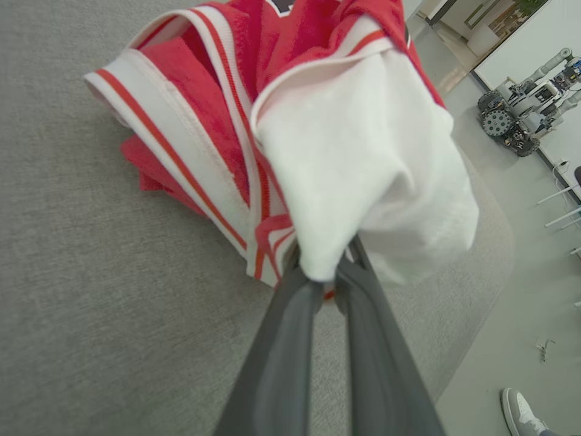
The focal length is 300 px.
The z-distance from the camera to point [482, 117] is 2316 mm.
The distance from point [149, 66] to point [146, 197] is 63 mm.
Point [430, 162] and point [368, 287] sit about 45 mm from each other.
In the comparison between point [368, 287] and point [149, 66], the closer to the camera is point [368, 287].
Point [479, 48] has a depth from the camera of 3322 mm.
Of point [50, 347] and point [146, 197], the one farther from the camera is point [146, 197].
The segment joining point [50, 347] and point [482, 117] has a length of 2943 mm.
